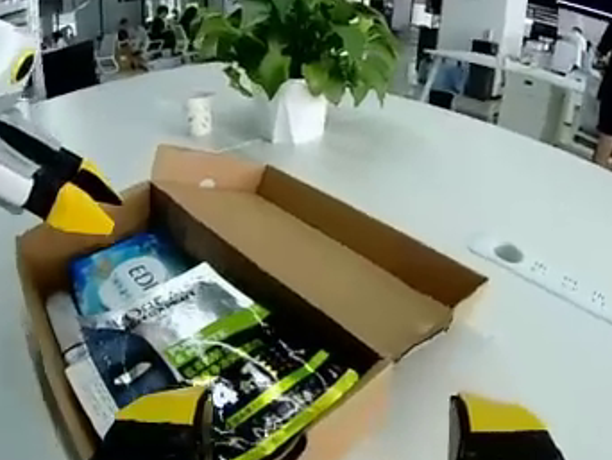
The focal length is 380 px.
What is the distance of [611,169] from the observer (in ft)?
6.591

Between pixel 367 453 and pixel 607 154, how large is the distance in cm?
280.4

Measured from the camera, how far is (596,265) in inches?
15.52

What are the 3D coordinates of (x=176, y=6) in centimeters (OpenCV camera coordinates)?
(-240.4, -399.2, 566.4)

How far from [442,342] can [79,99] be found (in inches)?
56.01

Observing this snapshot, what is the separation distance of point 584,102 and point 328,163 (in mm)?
2766

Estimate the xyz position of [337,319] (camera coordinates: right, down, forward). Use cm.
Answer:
(1.8, 5.2, 21.4)

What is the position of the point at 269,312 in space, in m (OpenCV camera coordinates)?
(-0.025, 0.055, 0.249)

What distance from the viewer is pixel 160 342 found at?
22.0 centimetres

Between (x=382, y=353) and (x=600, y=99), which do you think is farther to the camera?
(x=600, y=99)

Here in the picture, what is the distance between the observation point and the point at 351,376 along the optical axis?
202mm

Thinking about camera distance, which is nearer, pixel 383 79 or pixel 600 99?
pixel 383 79

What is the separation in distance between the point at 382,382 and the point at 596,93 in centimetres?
301.4

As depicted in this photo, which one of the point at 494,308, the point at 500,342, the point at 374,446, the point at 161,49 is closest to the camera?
the point at 374,446

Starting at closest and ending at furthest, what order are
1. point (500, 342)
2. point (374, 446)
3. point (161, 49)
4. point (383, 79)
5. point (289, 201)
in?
point (374, 446), point (500, 342), point (289, 201), point (383, 79), point (161, 49)

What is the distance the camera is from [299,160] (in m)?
0.644

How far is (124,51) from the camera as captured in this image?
4659 millimetres

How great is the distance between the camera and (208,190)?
1.319 ft

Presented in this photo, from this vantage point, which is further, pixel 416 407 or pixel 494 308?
pixel 494 308

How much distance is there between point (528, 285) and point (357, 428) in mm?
285

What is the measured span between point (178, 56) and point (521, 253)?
5452 millimetres

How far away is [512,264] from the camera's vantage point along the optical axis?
402mm

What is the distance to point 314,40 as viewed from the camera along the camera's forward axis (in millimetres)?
567
